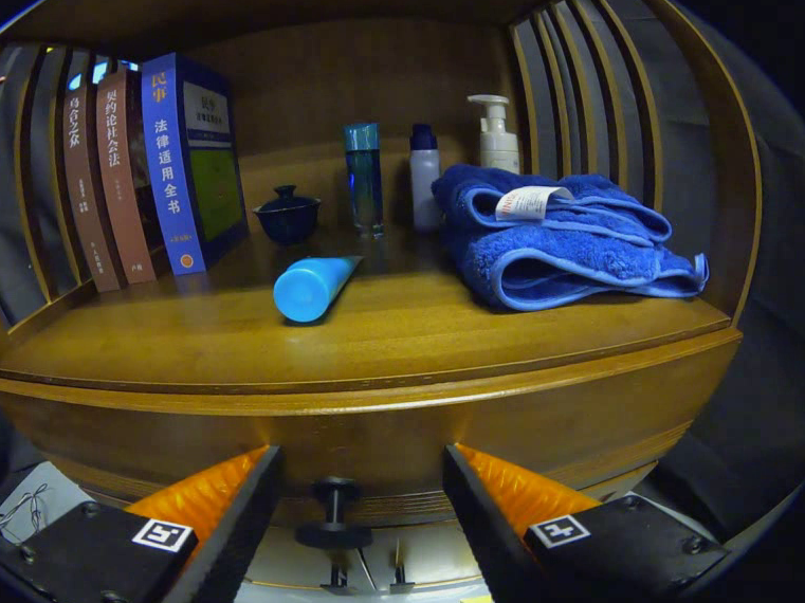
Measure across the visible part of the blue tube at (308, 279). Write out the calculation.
True size ≈ 3.1 cm
Opposite edges: (288, 266), (336, 298)
Size in pixels = sqrt((336 - 288)^2 + (298 - 266)^2) = 58 px
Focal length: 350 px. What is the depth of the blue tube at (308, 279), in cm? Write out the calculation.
Depth = focal length * true size / size in pixels = 350 * 3.1 / 58 = 18.7 cm
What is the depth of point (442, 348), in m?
0.150
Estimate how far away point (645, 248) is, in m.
0.165
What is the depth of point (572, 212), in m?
0.179
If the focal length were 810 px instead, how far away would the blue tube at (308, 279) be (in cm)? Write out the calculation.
Depth = focal length * true size / size in pixels = 810 * 3.1 / 58 = 43.3 cm
